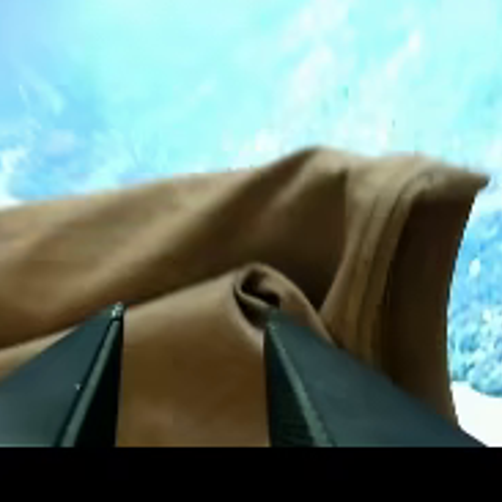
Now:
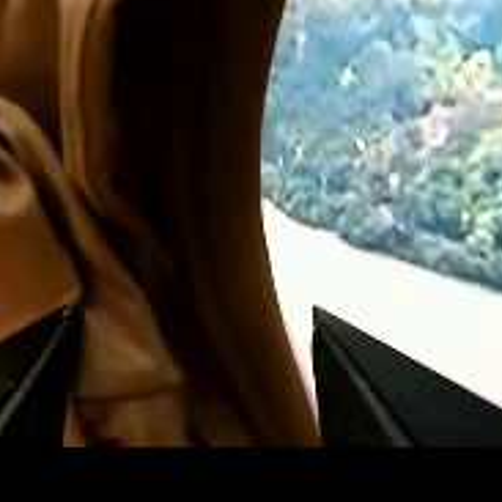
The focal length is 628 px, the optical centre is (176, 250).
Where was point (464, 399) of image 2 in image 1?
on the gripper
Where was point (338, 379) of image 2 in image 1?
on the gripper
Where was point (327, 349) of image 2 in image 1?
on the gripper
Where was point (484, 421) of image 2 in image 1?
on the gripper
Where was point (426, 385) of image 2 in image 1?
on the gripper
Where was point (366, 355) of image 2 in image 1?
on the gripper
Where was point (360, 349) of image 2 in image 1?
on the gripper
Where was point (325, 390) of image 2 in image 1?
on the gripper
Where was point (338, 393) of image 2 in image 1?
on the gripper
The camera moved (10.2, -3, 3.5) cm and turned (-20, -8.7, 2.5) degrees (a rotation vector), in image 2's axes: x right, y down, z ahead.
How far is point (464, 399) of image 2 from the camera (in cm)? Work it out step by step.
In image 1: it moves with the camera, so can't triangulate
Depth by eye ~ 11.2 cm
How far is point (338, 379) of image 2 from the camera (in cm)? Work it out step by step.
In image 1: it moves with the camera, so can't triangulate
Depth by eye ~ 14.2 cm
